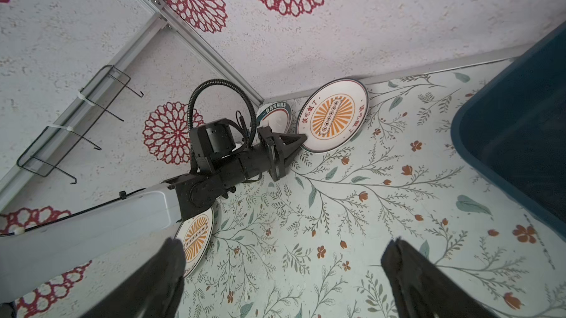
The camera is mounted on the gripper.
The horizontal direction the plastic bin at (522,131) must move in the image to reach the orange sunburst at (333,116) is left.
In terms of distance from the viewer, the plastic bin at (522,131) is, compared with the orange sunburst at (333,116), closer.
